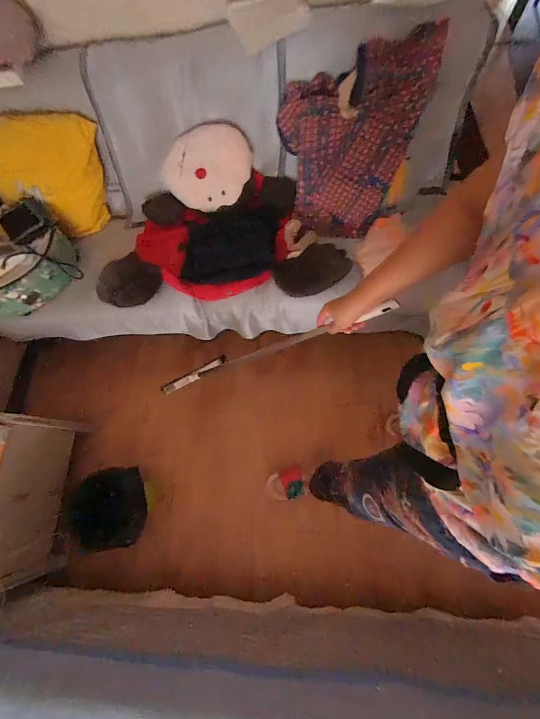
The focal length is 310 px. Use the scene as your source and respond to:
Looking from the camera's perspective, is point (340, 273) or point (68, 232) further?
point (68, 232)

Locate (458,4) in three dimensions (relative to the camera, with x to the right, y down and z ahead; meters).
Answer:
(0.497, -0.956, 0.745)

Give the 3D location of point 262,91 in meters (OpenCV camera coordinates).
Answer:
(-0.030, -0.979, 1.013)

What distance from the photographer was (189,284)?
1.03 meters

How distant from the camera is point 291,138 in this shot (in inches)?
37.00

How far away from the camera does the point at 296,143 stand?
945 mm

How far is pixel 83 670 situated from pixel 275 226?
136.2cm

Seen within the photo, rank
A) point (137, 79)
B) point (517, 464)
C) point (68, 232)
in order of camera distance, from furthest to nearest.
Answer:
1. point (68, 232)
2. point (137, 79)
3. point (517, 464)

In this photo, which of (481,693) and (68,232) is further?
(68,232)

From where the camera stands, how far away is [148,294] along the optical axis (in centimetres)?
107.3

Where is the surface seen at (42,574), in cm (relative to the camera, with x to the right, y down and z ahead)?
(-76.0, 69.1, 106.4)

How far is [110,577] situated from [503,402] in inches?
54.65

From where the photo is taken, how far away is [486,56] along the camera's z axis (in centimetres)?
80.0

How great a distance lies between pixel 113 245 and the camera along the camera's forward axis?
1238mm

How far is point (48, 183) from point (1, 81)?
328 mm

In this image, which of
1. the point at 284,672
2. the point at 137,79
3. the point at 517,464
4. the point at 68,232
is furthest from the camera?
the point at 68,232

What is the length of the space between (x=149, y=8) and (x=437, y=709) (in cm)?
232.7

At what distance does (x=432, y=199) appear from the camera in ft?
3.53

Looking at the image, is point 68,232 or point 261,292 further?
point 68,232

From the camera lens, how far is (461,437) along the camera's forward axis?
0.34 metres

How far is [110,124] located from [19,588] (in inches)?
64.00

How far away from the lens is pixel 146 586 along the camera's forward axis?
1.18 metres

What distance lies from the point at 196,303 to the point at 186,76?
77.6 cm
